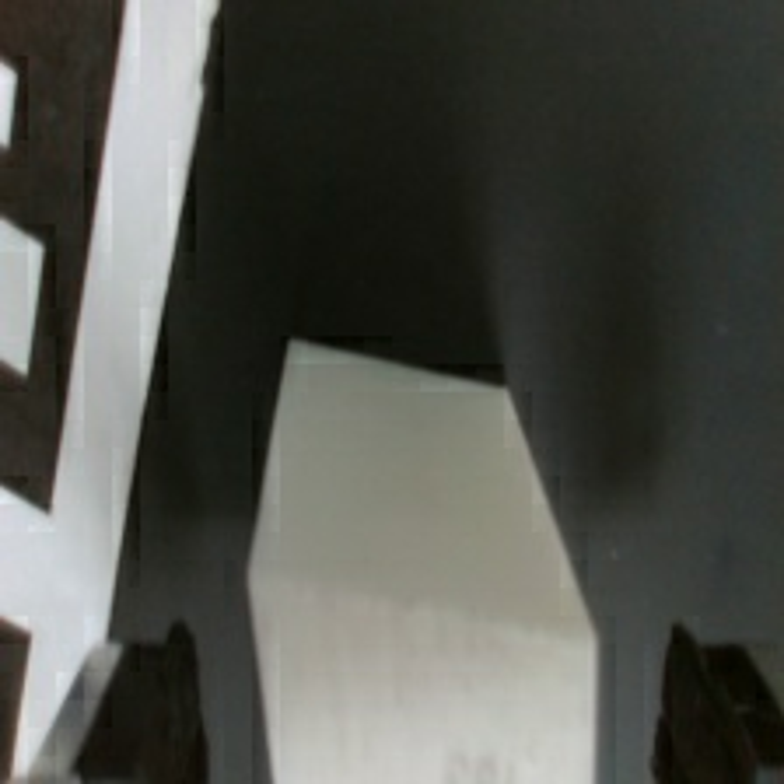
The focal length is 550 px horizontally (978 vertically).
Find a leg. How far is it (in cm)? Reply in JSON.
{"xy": [404, 526], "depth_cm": 6.2}
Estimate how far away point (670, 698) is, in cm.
8.2
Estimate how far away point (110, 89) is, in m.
0.077
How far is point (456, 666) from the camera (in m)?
0.056
